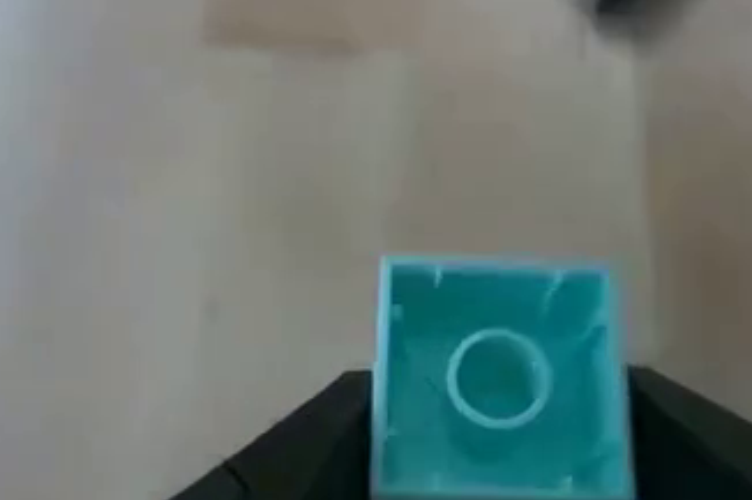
In a straight line, how far is the small turquoise plastic block from the fingertips? 0.015 m.
